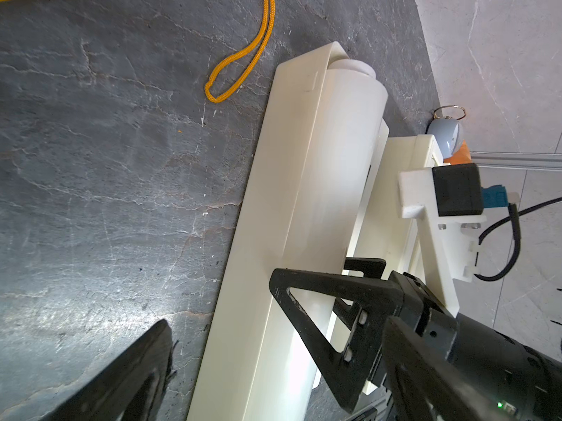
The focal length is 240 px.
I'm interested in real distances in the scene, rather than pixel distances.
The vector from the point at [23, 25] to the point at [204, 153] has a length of 10.7 centimetres.
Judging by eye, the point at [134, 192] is 15.4 centimetres from the camera.
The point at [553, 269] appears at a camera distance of 64.0 centimetres.
